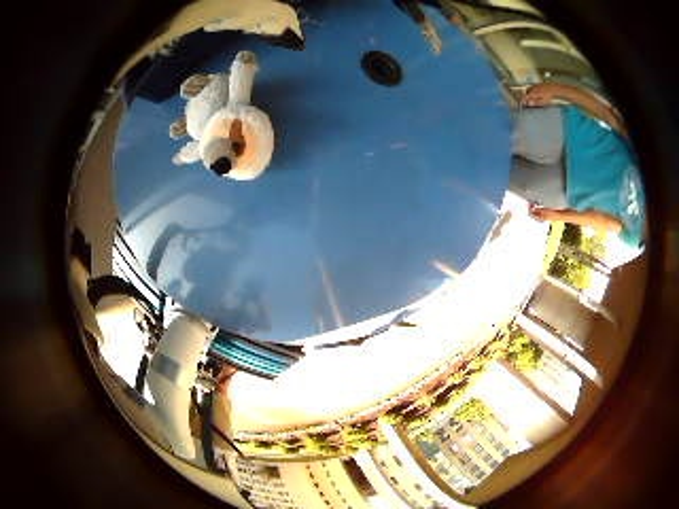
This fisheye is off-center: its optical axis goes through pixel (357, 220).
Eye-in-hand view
- Does the camera see point (302, 189) from a shorter distance than point (279, 304)?
- yep
- Check whether point (304, 147) lies at a greater depth than point (455, 353).
- nope
- Tell me which of point (414, 287) and point (338, 196) sits nearer to the lens.
- point (338, 196)
- What's the camera's distance to point (376, 249) in cm?
- 27.5 cm
- Could you work out the distance between point (279, 304) and point (338, 196) in cm?
- 20.3 cm
